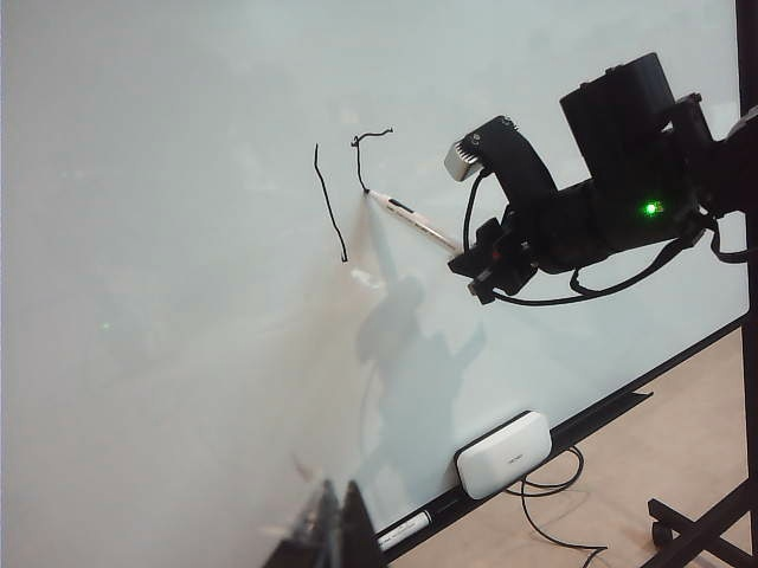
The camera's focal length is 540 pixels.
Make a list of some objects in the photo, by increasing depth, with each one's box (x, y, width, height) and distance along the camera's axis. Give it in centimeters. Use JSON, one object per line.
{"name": "whiteboard", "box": [2, 0, 745, 568], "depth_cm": 49.0}
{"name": "white whiteboard eraser", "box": [455, 412, 97, 87], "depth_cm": 63.5}

